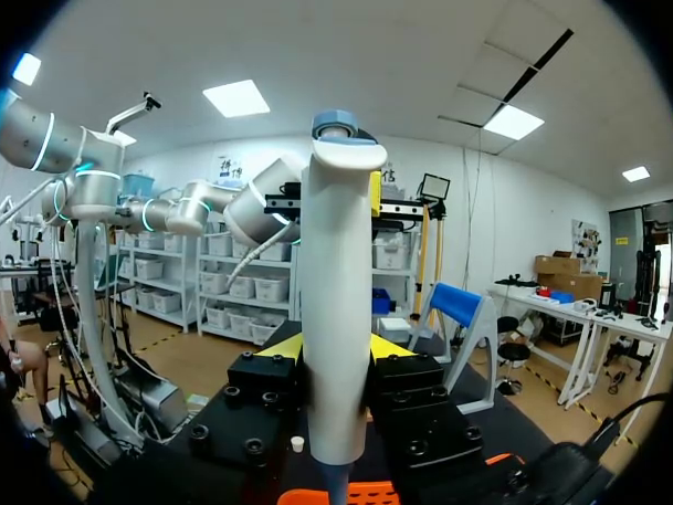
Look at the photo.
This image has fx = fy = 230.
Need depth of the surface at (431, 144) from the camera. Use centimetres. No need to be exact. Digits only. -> 268
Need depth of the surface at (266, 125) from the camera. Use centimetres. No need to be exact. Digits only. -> 258
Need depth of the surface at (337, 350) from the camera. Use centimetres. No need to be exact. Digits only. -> 8
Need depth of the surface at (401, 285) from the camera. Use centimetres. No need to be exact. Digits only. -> 266
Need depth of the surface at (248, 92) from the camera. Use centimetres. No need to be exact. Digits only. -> 180
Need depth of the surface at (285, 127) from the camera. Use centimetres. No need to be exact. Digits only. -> 265
